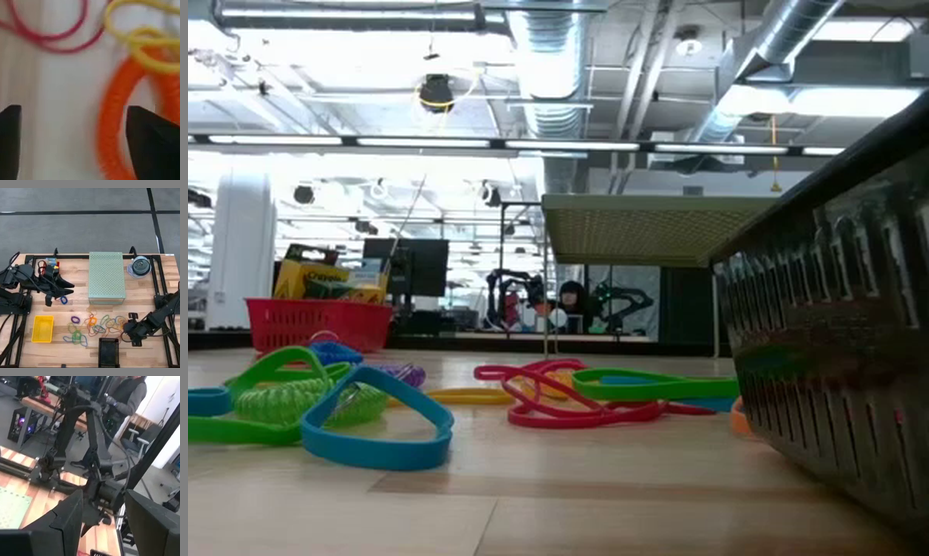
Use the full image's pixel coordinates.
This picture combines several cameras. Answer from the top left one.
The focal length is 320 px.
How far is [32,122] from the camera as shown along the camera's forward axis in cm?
13.7

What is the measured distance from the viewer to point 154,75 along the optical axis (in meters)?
0.140

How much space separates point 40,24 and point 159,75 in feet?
0.178

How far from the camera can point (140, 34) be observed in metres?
0.139

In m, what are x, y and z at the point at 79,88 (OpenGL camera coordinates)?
(-0.005, 0.001, -0.139)

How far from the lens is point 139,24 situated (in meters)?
0.140

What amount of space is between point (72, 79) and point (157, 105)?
37 mm

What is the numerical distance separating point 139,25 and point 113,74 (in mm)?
24

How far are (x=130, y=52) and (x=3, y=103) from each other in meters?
0.058

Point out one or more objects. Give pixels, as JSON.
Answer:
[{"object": "orange coiled band", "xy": [109, 124]}]

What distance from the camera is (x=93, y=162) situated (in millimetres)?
140

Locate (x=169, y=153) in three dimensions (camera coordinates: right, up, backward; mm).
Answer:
(18, -15, -81)

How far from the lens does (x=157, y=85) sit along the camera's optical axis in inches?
5.56

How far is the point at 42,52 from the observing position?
136 millimetres

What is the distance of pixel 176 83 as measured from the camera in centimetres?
14.0
